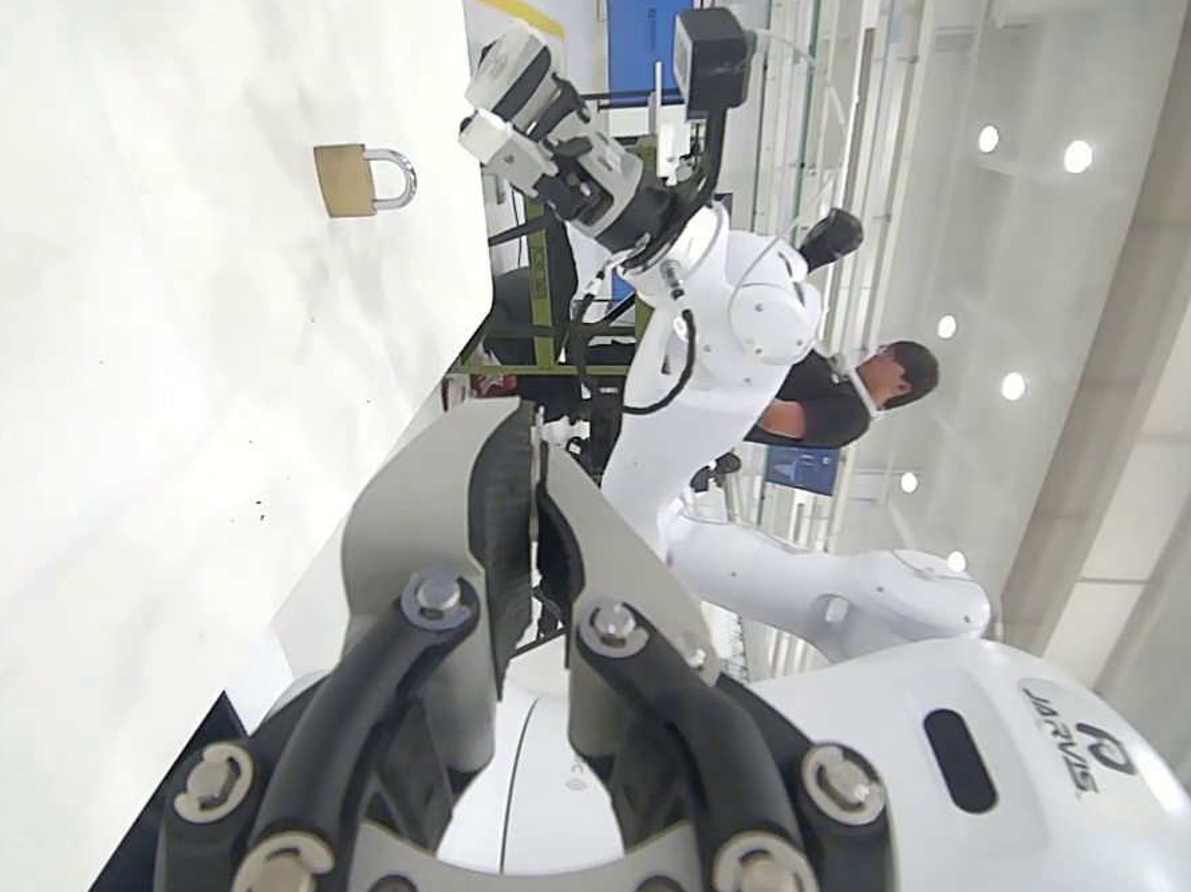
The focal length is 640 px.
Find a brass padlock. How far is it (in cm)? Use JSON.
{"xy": [344, 169], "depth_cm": 40.8}
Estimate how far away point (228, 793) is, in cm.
7.1
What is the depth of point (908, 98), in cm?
464.2
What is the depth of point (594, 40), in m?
5.346
